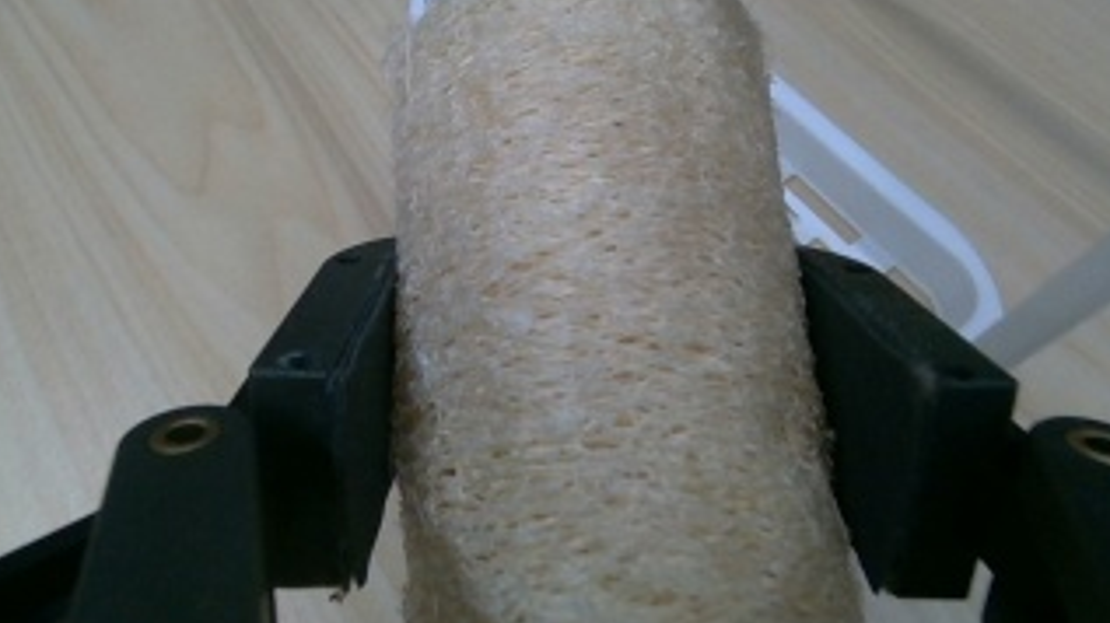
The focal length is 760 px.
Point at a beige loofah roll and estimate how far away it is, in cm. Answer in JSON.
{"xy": [625, 530], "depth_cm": 6.5}
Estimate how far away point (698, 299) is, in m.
0.073
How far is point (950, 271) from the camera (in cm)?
16.4
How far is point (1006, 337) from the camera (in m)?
0.122
